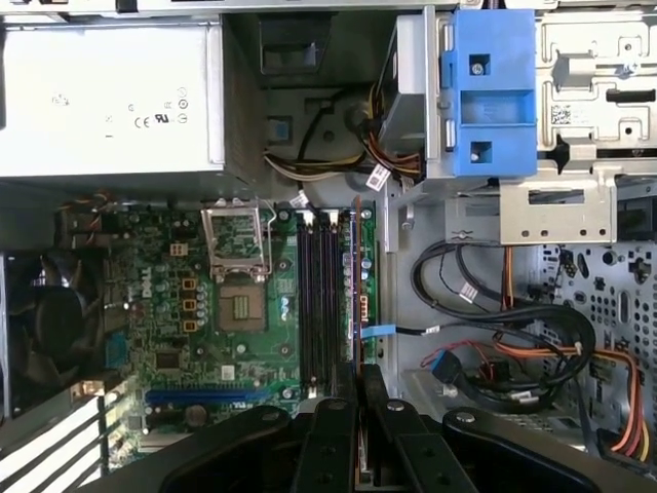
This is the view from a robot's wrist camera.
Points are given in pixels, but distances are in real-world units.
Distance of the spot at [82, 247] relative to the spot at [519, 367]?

0.379 m

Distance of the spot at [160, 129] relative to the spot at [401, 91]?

0.127 m

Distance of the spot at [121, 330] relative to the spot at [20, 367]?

0.132 m

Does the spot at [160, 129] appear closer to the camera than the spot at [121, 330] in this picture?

yes

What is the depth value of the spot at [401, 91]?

0.208 m

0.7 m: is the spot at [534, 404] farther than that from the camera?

no

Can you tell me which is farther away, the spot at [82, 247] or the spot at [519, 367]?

the spot at [519, 367]

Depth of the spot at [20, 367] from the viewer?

0.224 m

